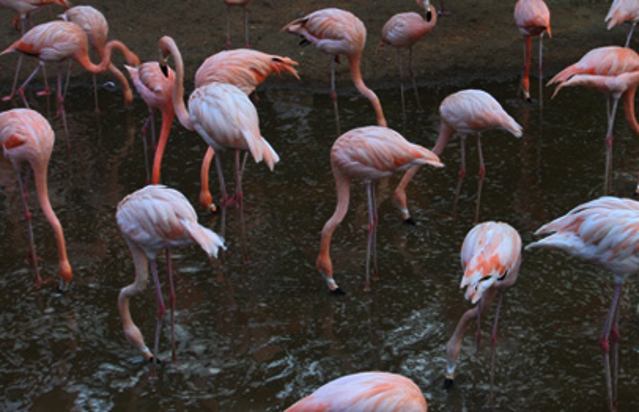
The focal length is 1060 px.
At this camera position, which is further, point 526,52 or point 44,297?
point 526,52

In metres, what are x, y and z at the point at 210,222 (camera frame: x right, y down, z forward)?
(-0.60, 0.09, 5.98)

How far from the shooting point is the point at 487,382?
4.31 metres

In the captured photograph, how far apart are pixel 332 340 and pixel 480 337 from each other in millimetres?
673

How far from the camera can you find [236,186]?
584 cm

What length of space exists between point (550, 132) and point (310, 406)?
3.97 metres

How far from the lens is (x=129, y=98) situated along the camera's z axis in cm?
762

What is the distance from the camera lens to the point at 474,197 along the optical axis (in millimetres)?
6027

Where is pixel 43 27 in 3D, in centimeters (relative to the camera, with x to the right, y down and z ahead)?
(-181, -118, 718)

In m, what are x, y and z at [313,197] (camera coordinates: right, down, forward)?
(-0.03, -0.05, 6.17)

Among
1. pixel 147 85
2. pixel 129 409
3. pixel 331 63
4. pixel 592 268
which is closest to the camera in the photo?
pixel 129 409

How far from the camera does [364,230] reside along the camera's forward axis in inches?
230

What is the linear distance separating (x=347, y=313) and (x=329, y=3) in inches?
189

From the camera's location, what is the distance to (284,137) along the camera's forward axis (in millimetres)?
7121

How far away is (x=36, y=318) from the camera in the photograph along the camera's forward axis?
505cm

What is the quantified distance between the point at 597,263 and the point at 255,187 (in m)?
2.72

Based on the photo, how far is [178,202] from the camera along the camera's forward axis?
4.51 metres

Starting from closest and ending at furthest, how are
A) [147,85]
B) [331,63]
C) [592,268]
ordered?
[592,268] → [147,85] → [331,63]

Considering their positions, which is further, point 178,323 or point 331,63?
point 331,63

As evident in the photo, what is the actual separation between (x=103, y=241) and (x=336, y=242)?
1253mm

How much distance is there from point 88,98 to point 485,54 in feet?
10.1

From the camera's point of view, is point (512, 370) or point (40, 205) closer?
point (512, 370)

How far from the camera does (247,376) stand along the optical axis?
4473 mm
